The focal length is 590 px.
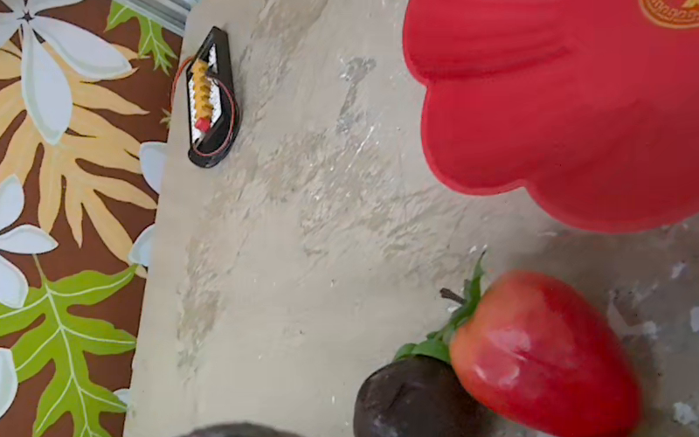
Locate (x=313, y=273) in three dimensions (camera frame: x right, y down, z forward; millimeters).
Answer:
(-30, 40, 443)

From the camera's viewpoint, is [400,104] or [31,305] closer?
[400,104]

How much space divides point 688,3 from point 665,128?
0.177 ft

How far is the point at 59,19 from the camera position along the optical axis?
72.7 cm

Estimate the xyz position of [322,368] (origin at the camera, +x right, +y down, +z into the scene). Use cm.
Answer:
(-2.0, 9.8, 40.5)

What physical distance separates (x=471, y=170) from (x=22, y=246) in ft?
1.791

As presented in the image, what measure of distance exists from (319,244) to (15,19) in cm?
51.6

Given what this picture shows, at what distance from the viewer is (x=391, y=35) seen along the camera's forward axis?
45.5cm

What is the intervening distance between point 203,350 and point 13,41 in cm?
44.3

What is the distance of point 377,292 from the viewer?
1.280ft

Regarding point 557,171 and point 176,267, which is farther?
point 176,267

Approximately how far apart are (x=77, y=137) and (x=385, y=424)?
23.32 inches

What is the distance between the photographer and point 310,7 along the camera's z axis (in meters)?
0.554

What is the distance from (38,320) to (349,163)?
1.386 feet

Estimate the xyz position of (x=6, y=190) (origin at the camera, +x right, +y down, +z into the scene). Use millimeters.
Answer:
(-399, -32, 631)

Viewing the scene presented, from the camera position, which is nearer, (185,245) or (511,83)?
(511,83)

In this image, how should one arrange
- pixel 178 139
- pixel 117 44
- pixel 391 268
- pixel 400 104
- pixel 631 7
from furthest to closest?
pixel 117 44, pixel 178 139, pixel 400 104, pixel 391 268, pixel 631 7

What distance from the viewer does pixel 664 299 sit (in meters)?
0.271

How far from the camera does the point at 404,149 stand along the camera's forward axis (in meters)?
0.408

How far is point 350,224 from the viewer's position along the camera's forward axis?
42.7 centimetres

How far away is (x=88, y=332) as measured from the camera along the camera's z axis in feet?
2.173

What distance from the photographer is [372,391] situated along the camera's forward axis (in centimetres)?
28.9

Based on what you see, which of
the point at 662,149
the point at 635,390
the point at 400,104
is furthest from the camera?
the point at 400,104
